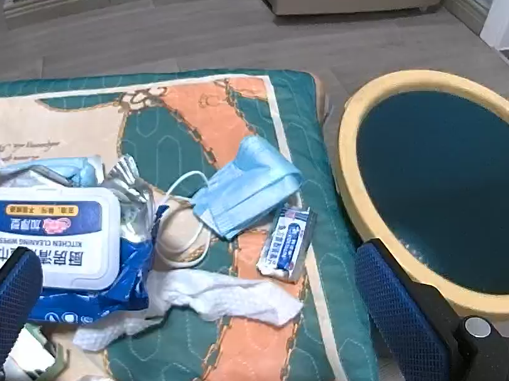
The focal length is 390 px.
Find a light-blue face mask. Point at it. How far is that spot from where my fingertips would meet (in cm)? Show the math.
Where the fingertips would meet: at (202, 248), depth ≈ 12.9 cm
Light-blue face mask: at (259, 180), depth ≈ 28.1 cm
Ahead = object depth − fingertip depth = 28.1 − 12.9 = 15.2 cm
Right of the fingertips ≈ 4.3 cm
Down from the fingertips ≈ -0.8 cm
Distance = √(ahead² + right² + down²) = √(15.2² + 4.3² + (-0.8)²) = 15.8 cm
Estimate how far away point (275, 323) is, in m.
0.225
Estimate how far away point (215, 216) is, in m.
0.278
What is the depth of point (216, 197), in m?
0.287
